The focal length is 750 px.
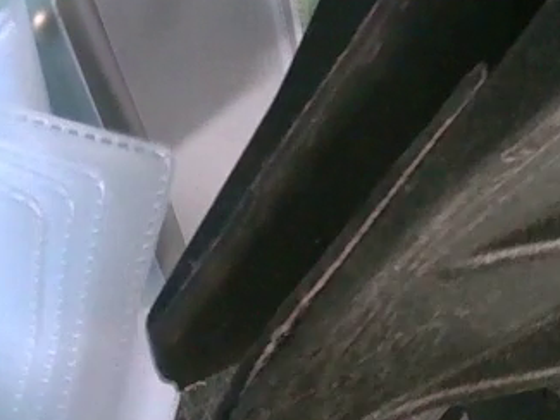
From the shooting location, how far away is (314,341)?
3.19 inches

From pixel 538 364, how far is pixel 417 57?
0.045m

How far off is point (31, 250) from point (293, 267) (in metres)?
0.038

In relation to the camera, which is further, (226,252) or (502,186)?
(226,252)

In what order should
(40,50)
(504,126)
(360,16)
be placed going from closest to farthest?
(504,126)
(360,16)
(40,50)

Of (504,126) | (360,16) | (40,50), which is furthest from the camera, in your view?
(40,50)

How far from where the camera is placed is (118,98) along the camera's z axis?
15.4 cm

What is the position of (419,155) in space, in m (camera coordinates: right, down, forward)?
(0.015, -0.006, 0.083)

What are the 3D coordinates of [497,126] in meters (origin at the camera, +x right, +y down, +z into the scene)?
(0.023, -0.009, 0.079)

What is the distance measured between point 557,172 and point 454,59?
32 mm

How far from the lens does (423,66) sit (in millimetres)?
108

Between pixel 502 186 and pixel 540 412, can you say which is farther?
pixel 540 412

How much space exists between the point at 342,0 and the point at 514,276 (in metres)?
0.045

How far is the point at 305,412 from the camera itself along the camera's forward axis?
83mm

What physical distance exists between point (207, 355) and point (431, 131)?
4.4 cm

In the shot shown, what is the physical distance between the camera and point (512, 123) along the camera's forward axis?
0.256 ft

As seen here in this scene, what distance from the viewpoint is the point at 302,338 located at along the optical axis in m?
0.082

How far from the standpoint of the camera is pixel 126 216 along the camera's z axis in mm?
90

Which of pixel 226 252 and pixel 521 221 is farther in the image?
pixel 226 252

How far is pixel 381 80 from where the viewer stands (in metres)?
0.105

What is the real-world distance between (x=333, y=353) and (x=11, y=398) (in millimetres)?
43

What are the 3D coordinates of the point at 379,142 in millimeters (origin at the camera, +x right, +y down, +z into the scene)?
(15, -10, 110)

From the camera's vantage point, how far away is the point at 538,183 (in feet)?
0.272
